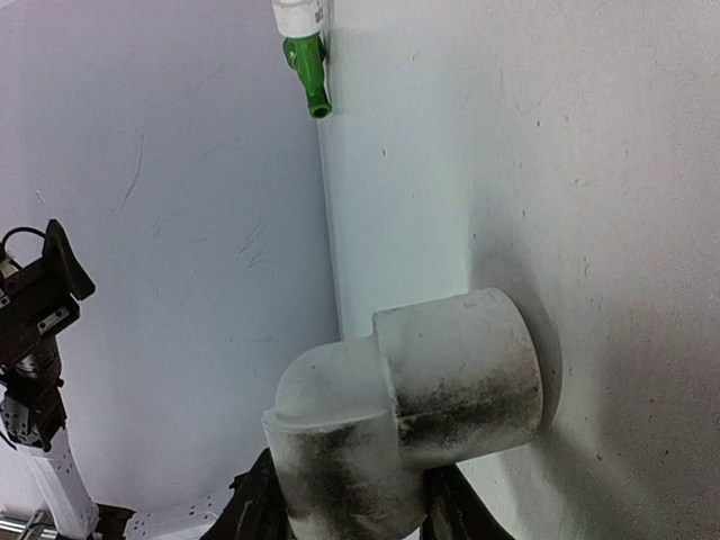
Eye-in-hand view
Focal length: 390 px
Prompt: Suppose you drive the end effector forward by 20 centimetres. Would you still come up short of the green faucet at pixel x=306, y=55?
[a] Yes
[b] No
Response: [a] Yes

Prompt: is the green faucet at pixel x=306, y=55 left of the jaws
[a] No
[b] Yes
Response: [b] Yes

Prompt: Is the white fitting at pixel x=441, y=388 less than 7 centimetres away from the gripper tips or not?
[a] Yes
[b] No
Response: [a] Yes

